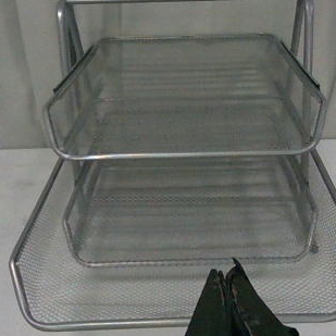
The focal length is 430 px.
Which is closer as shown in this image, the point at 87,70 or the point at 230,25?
the point at 87,70

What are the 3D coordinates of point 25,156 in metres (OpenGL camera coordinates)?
(-0.249, 0.019, -0.760)

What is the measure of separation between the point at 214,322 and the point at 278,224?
1.619 feet

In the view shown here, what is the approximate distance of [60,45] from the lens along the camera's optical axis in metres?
0.51

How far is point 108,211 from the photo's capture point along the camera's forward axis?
0.60 metres

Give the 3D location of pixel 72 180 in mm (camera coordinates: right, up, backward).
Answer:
(-102, -14, -462)

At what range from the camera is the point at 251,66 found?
690 mm

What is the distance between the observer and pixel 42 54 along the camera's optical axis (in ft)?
2.16

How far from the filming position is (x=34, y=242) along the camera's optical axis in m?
0.33

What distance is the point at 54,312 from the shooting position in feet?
1.03

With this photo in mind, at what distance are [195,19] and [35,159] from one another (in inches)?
13.91

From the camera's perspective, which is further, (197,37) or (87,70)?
(197,37)

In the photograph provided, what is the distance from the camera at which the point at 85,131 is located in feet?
1.65

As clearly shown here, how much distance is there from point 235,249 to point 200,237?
0.05 meters

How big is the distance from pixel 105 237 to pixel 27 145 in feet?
0.99

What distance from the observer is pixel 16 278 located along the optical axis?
0.31m

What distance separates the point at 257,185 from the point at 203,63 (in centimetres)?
21.1

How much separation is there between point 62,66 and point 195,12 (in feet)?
0.79

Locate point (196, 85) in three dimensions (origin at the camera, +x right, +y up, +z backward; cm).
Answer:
(4.6, 13.4, -70.7)

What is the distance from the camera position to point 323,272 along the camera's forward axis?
0.33m
